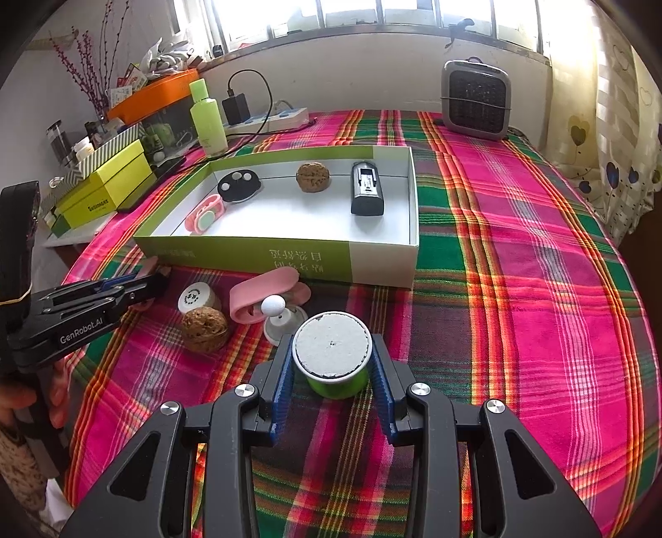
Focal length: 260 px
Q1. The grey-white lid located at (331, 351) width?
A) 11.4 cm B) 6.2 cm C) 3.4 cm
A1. C

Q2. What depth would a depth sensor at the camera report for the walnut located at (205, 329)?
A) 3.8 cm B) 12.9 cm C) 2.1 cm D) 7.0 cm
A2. B

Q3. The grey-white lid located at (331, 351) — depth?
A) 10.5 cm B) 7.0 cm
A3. A

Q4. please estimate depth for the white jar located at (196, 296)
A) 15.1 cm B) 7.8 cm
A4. A

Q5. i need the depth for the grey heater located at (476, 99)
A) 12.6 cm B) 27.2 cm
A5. B

